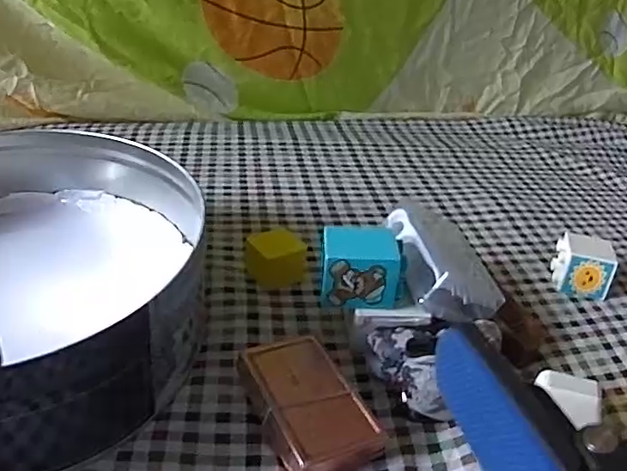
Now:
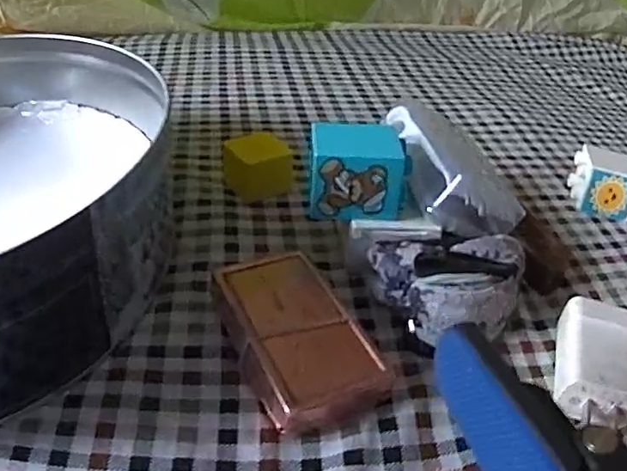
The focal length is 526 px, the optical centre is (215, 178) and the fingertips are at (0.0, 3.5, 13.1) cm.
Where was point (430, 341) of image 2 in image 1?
[418, 409]
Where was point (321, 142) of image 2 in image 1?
[331, 243]
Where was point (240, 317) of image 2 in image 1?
[263, 391]
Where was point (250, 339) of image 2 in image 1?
[271, 408]
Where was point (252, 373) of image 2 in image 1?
[272, 435]
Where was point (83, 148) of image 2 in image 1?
[120, 238]
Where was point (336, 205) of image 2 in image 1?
[343, 298]
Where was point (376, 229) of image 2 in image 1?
[376, 316]
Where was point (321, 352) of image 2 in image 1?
[329, 418]
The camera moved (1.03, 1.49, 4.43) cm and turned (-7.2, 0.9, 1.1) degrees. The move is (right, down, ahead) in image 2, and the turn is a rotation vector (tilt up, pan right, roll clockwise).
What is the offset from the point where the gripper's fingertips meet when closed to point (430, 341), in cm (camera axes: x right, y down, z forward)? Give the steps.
In image 1: (418, 409)
Lens distortion: too large to triangulate
Depth ≈ 18.1 cm
Right of the camera ≈ 8.2 cm
Down from the camera ≈ 6.2 cm
From the fingertips = (right, down, depth) - fingertips = (8.2, 6.2, 18.1) - (0.0, 3.5, 13.1) = (8.2, 2.7, 5.0) cm
Between the fingers? no
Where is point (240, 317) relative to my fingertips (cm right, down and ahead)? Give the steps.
In image 1: (263, 391)
Lens distortion: too large to triangulate
Depth ≈ 18.5 cm
Right of the camera = (x - centre x) · depth / focal length = (240 - 215) · 18.5 / 526 = 0.9 cm
Down from the camera = (y - centre y) · depth / focal length = (317 - 178) · 18.5 / 526 = 4.9 cm
From the fingertips = (right, down, depth) - fingertips = (0.9, 4.9, 18.5) - (0.0, 3.5, 13.1) = (0.9, 1.4, 5.4) cm
Between the fingers? no
